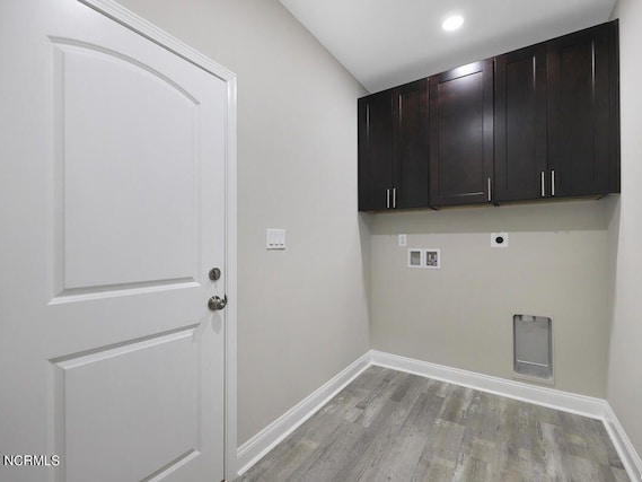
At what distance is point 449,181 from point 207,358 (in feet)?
6.92

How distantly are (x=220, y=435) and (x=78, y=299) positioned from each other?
962 mm

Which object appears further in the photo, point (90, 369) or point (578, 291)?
point (578, 291)

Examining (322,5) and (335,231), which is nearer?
(322,5)

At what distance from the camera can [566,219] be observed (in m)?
2.22

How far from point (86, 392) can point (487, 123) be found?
2.77 meters

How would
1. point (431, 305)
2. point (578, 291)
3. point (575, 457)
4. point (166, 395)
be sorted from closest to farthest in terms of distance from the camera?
point (166, 395) < point (575, 457) < point (578, 291) < point (431, 305)

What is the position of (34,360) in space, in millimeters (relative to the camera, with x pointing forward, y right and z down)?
(932, -904, 377)

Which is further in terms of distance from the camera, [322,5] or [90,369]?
[322,5]

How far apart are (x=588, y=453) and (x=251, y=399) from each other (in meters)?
1.98

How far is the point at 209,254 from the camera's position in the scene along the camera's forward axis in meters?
1.45

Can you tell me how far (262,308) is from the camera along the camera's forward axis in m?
1.76

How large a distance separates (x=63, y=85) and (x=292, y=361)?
5.92 ft

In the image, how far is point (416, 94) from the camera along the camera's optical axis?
2.52m

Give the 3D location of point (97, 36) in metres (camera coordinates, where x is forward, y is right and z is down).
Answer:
(1.07, -0.81, -0.74)

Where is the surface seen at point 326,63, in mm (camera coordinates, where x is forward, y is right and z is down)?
(2371, 46, -1415)

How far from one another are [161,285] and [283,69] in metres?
1.52

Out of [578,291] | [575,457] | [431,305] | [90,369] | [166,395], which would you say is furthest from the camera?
[431,305]

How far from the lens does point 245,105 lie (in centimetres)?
165

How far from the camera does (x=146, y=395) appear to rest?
1209 millimetres

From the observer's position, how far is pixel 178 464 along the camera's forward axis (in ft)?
4.33

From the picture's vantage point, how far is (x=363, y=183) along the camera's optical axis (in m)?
2.80

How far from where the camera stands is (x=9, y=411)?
35.2 inches
